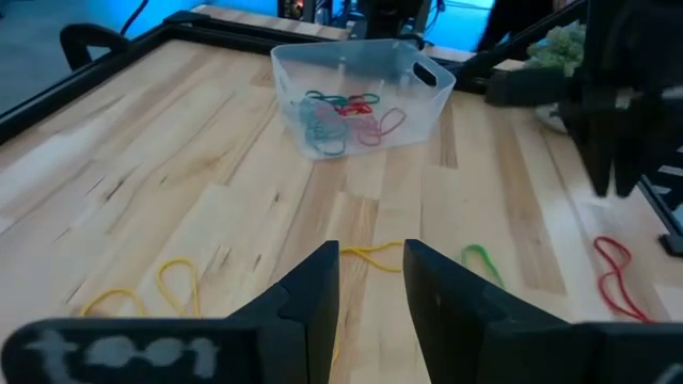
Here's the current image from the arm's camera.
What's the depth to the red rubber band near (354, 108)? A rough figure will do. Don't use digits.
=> forty-eight centimetres
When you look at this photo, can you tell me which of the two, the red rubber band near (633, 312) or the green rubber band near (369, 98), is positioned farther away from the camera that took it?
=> the green rubber band
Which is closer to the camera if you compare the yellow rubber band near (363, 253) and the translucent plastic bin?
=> the yellow rubber band
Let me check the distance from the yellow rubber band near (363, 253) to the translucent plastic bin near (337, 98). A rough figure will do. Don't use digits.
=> twenty-six centimetres
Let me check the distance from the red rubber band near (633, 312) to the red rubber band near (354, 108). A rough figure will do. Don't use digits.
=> thirty-seven centimetres
